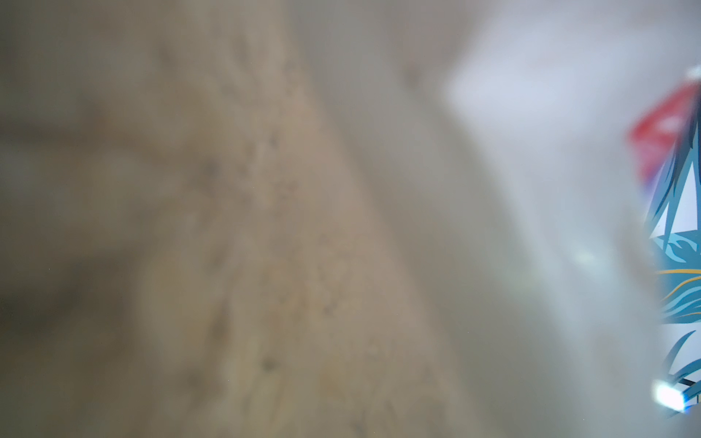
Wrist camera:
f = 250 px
From the look of it, the spot at (352, 368) is 10 centimetres from the camera.
From the look of it, the spot at (317, 418) is 6 centimetres from the camera.
The 3D distance between the spot at (352, 368) and the spot at (317, 418) comes to 4 centimetres.
